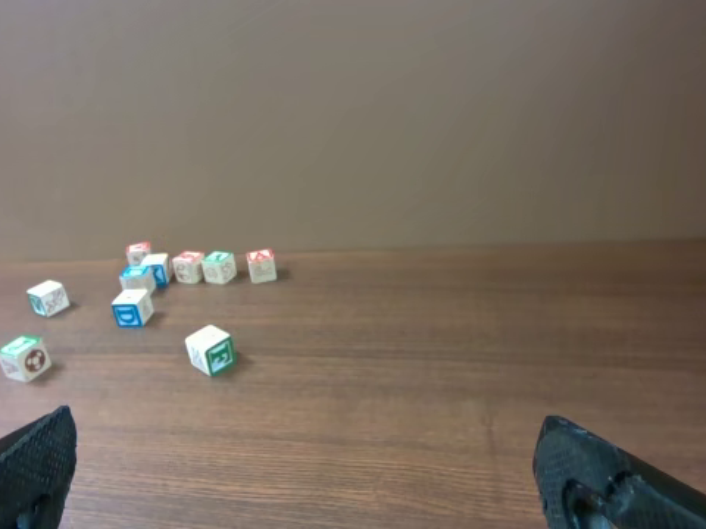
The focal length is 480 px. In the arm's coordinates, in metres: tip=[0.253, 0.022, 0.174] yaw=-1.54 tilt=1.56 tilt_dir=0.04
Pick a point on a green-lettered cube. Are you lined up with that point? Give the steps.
Green-lettered cube: pixel (211, 347)
Spot straight below the gripper: below the picture
Gap right in the picture ≈ -0.100 m
Gap up in the picture ≈ 0.269 m
Picture right, in the arm's axes = (cos(yaw), sin(yaw)) = (cos(-1.54), sin(-1.54)) = (0.031, -1.000)
Picture up, in the arm's axes = (-sin(yaw), cos(yaw)) = (1.000, 0.031)
Move = gap right × picture right + gap up × picture up = -0.100 × (0.031, -1.000) + 0.269 × (1.000, 0.031) = (0.266, 0.108) m
New position = tip + move = (0.253, 0.022) + (0.266, 0.108) = (0.519, 0.130) m
Length of the move = √(0.266² + 0.108²) = 0.287 m
Lined up (within 0.02 m)? 0.287 ≥ 0.02, so no
